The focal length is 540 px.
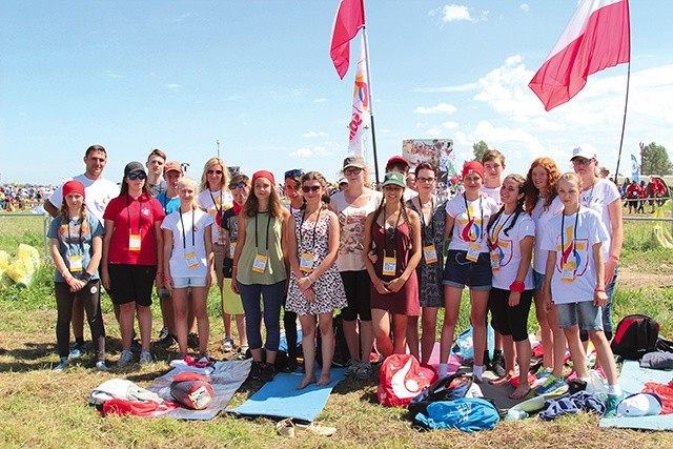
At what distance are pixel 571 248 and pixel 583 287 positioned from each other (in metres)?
0.30

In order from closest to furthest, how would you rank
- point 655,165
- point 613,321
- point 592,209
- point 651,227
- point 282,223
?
point 592,209
point 282,223
point 613,321
point 651,227
point 655,165

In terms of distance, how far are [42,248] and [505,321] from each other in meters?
12.2

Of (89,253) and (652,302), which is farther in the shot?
(652,302)

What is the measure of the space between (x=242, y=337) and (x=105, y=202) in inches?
79.5

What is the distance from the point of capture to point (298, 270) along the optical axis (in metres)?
4.65

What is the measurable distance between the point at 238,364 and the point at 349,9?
5338 millimetres

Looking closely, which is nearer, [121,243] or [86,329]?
[121,243]

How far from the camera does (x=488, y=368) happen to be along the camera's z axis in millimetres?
5133

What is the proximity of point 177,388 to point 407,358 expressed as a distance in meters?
1.89

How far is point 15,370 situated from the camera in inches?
207

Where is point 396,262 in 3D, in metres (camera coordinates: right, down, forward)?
(0.50, 0.31, 4.48)

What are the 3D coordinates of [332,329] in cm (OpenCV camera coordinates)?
(-3, 94, 484)

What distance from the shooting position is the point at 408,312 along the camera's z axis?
4.54 m

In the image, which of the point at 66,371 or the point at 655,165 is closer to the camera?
the point at 66,371

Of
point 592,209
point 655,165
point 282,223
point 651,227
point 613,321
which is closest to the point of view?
point 592,209

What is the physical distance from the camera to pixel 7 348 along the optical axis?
19.6 feet

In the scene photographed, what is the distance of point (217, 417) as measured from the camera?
4.17m

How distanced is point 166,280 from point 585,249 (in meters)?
3.70

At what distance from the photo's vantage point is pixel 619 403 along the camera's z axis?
155 inches

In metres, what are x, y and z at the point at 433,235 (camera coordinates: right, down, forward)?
(0.84, 0.09, 4.68)

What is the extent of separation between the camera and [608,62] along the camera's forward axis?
668 cm

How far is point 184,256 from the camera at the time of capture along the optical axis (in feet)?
17.0
